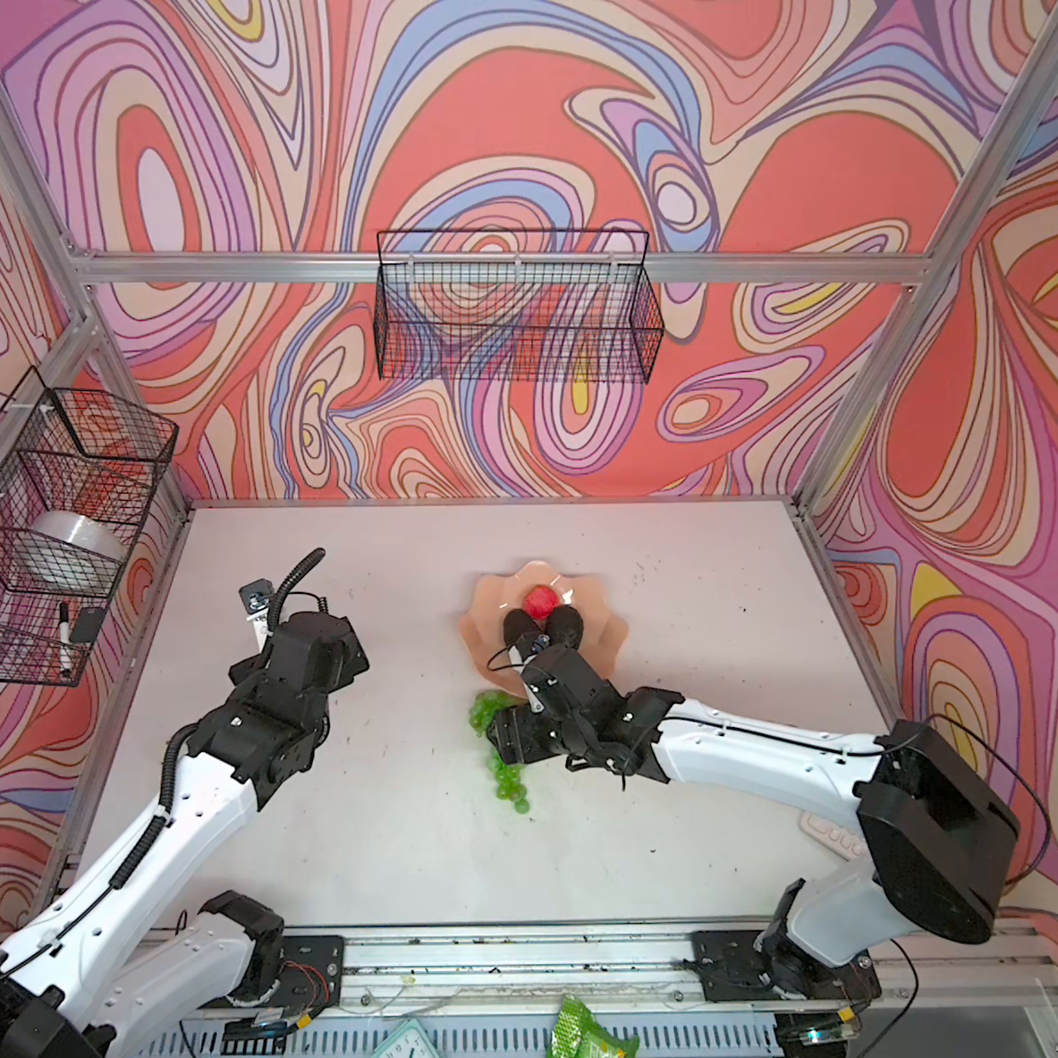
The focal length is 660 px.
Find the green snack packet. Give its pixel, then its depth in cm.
(579, 1042), 70.1 cm
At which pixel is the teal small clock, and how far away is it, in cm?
(409, 1049), 68.4 cm
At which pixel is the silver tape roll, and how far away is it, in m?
(73, 547), 0.708 m
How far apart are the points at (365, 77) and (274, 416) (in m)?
0.52
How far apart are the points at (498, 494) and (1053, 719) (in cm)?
86.6
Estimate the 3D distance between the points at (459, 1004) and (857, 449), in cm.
105.9
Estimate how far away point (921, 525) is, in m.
0.97
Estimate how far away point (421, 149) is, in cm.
83.4
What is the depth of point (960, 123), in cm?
81.4
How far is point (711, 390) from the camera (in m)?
1.11
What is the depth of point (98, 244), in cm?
89.9
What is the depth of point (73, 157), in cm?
81.8
